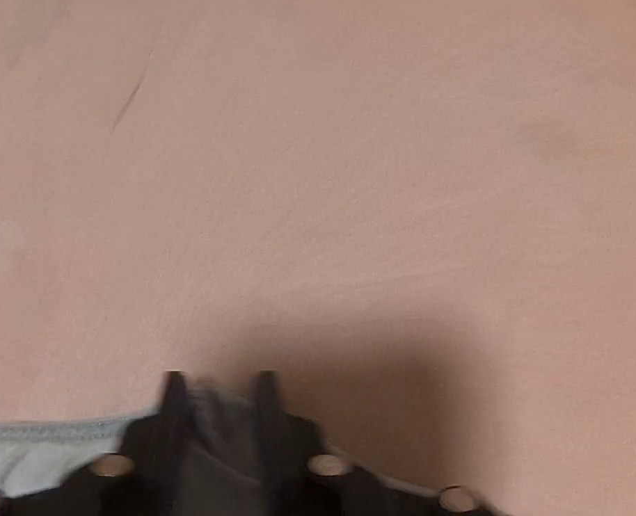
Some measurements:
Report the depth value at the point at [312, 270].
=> 6.2 inches
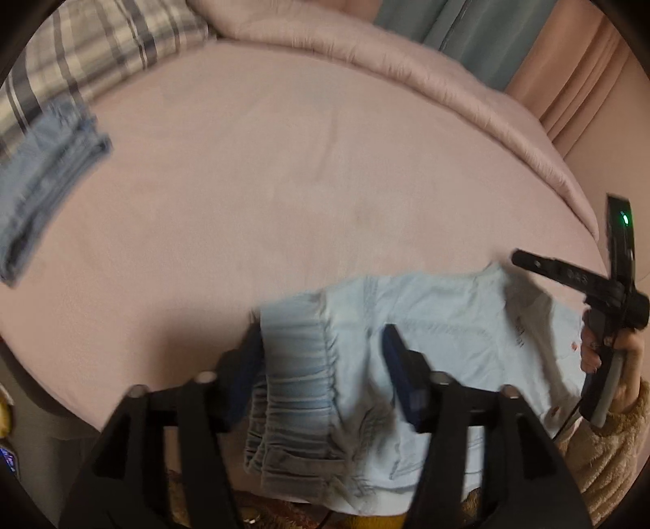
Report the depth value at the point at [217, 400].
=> 2.6 inches
